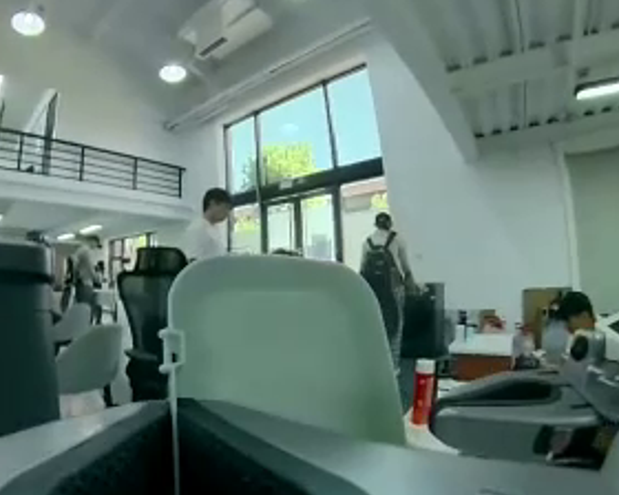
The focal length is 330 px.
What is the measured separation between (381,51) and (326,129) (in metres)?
1.547

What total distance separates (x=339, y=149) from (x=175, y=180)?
11.733 feet

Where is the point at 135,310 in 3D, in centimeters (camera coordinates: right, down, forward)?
(-87.2, 34.3, 154.8)

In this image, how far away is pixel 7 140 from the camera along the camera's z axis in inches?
139.11

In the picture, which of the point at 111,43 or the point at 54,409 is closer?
the point at 54,409

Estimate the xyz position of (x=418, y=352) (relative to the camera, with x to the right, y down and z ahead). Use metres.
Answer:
(1.347, 1.230, 4.159)

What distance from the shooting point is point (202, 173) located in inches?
268.29

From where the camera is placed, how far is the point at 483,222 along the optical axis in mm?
4548

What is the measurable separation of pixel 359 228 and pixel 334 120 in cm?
189.1

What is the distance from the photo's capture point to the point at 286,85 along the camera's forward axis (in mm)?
5805

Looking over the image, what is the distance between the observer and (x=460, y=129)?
374.4cm

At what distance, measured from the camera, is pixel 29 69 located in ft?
11.805

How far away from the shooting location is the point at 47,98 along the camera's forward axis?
13.604ft

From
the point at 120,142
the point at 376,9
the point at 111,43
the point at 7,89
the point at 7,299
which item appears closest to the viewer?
the point at 7,299

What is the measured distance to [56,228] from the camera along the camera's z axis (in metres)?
4.683

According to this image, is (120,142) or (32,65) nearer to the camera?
(32,65)

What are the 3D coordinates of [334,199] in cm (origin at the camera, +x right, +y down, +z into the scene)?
(43.8, -78.9, 581.8)

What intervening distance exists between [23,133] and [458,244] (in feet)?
21.942

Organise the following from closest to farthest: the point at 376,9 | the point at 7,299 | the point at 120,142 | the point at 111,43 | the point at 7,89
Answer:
the point at 7,299 < the point at 376,9 < the point at 7,89 < the point at 111,43 < the point at 120,142

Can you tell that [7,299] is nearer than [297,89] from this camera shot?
Yes

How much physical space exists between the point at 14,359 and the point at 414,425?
1158mm

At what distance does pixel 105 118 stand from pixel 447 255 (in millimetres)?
6072

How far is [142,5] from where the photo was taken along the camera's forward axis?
4.006m
